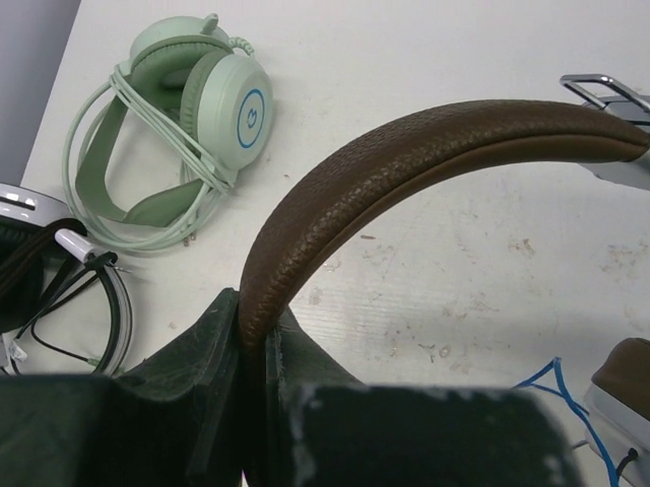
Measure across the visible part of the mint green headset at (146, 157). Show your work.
Real span ≈ 23.1 cm
Opposite edges: (89, 228), (244, 40)
Span in the image = √((244 − 89)² + (228 − 40)²) = 244 px
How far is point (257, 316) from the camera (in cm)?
10.0
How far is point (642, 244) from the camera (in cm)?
33.1
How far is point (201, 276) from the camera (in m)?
0.413
